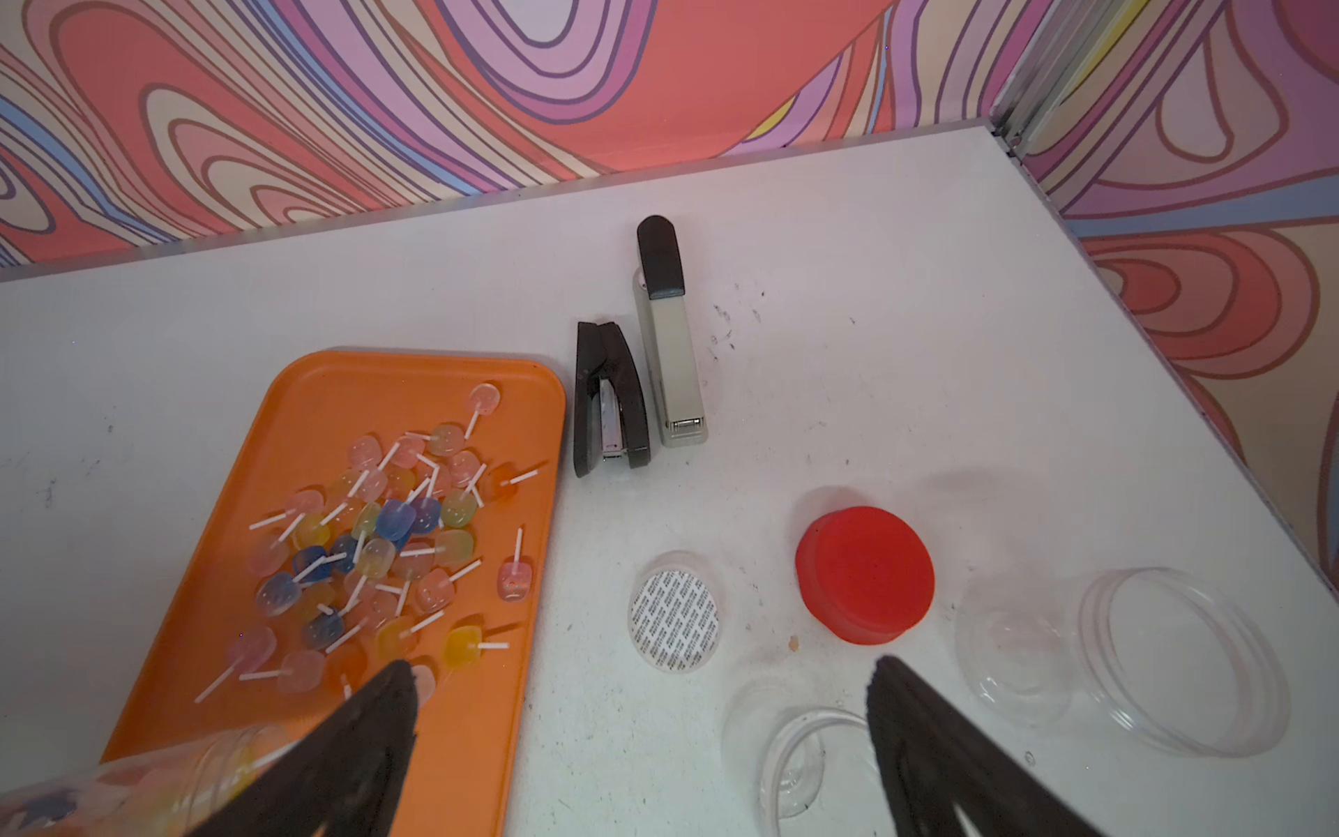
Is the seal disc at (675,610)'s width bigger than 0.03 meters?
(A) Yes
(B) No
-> A
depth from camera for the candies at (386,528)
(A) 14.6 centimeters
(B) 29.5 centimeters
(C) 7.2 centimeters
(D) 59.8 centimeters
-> B
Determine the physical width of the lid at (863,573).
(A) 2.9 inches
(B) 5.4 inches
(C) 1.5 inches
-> A
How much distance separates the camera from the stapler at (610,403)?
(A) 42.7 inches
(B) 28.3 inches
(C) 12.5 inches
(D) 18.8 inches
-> C
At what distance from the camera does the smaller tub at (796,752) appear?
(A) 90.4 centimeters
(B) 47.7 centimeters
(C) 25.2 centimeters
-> C
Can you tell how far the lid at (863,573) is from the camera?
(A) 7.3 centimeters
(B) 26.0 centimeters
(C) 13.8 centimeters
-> B
